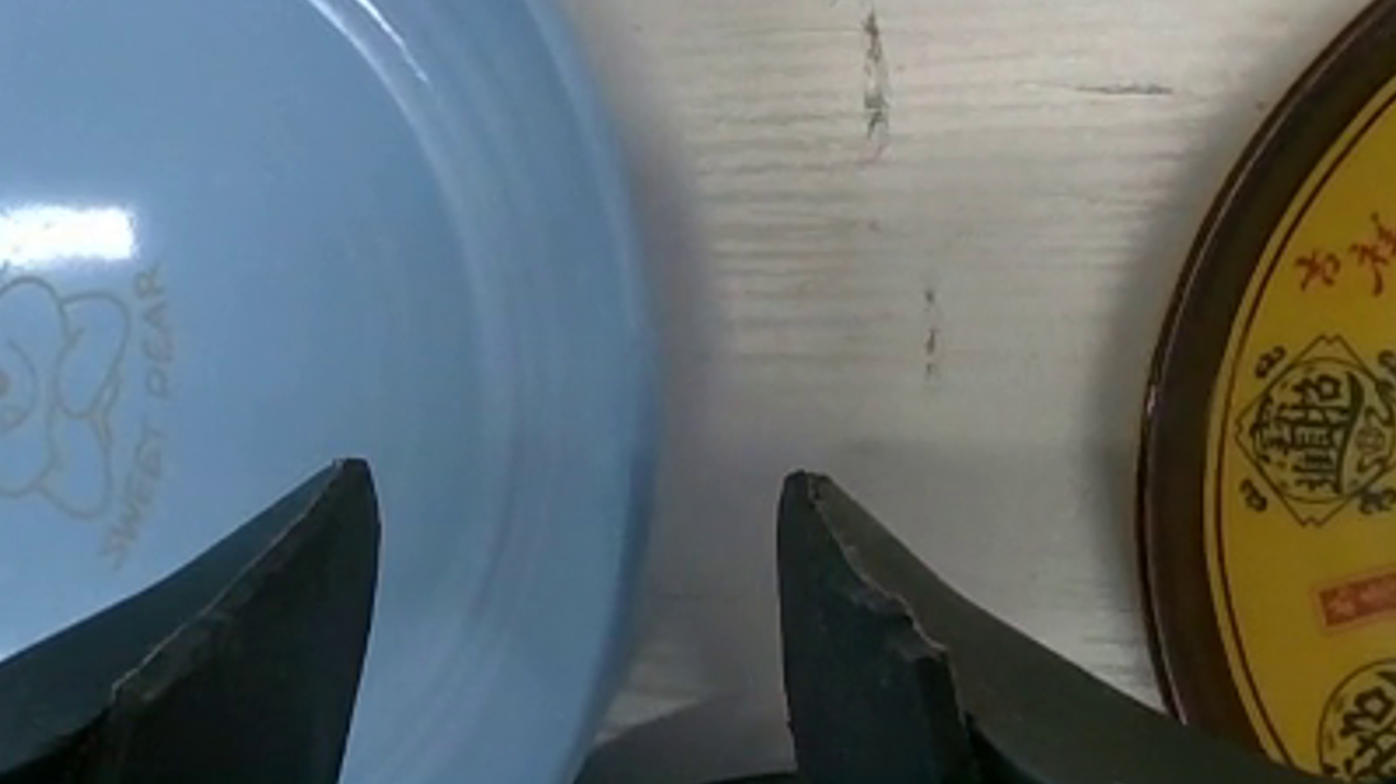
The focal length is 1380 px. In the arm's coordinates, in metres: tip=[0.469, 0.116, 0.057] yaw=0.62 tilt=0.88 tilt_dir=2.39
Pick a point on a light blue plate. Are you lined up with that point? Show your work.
Light blue plate: pixel (36, 264)
Where the gripper would land if lowered vertically: (633, 474)
Gap right in the image ≈ -0.094 m
Gap up in the image ≈ 0.028 m
Image right, in the arm's axes = (cos(yaw), sin(yaw)) = (cos(0.62), sin(0.62)) = (0.814, 0.581)
Image up, in the arm's axes = (-sin(yaw), cos(yaw)) = (-0.581, 0.814)
Move = gap right × image right + gap up × image up = -0.094 × (0.814, 0.581) + 0.028 × (-0.581, 0.814) = (-0.093, -0.032) m
New position = tip + move = (0.469, 0.116) + (-0.093, -0.032) = (0.376, 0.084) m
Length of the move = √((-0.093)² + (-0.032)²) = 0.098 m
Lined up (within 0.02 m)? 0.098 ≥ 0.02, so no
